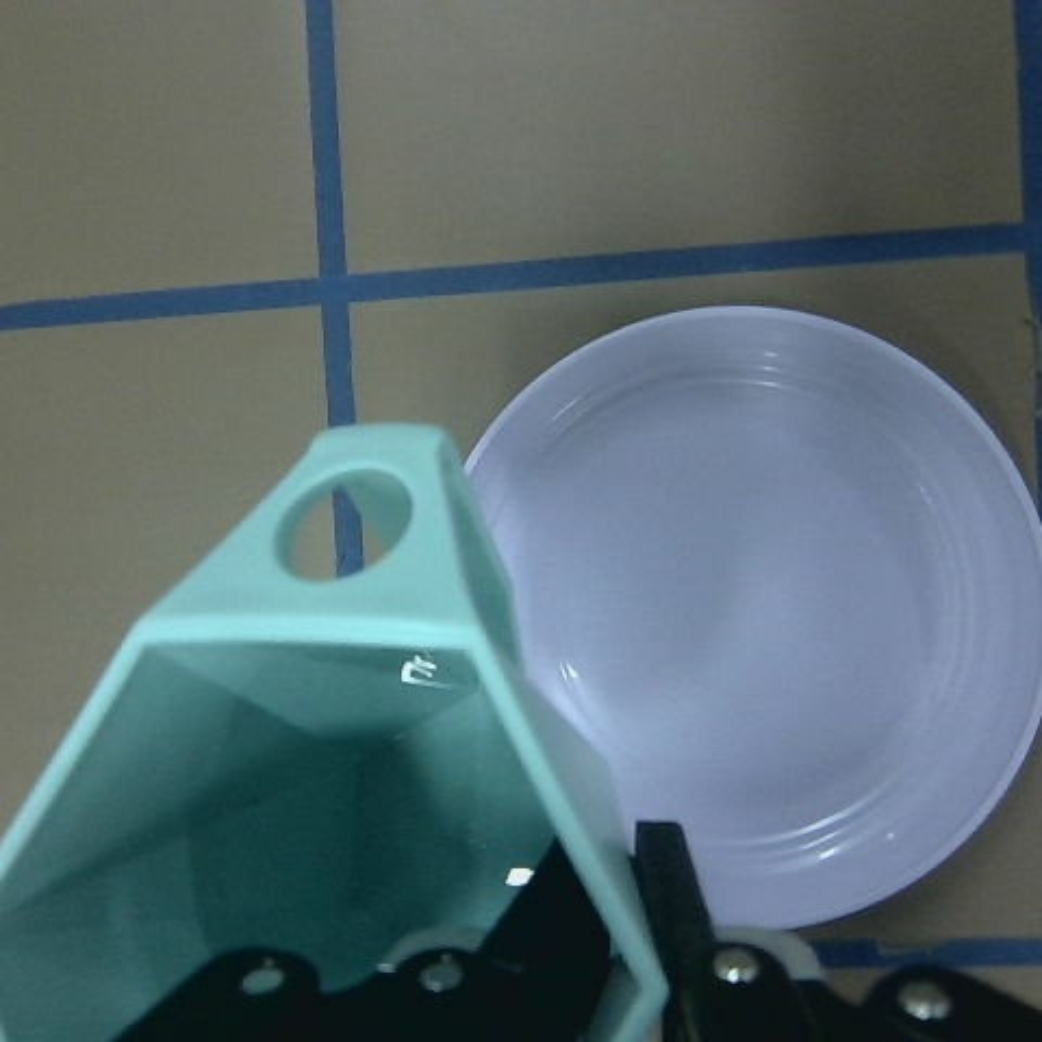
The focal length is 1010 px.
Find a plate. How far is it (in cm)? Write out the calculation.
Pixel: (773, 548)
Endpoints: (612, 332), (957, 846)
Size in pixels = √((957 - 612)² + (846 - 332)²) = 619 px
Physical size ≈ 19.7 cm
Distance from the camera = focal length · physical size / size in pixels = 1010 · 19.7 / 619 = 32.1 cm
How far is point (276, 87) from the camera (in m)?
0.357
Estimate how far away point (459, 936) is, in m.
0.121
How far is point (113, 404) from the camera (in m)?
0.368
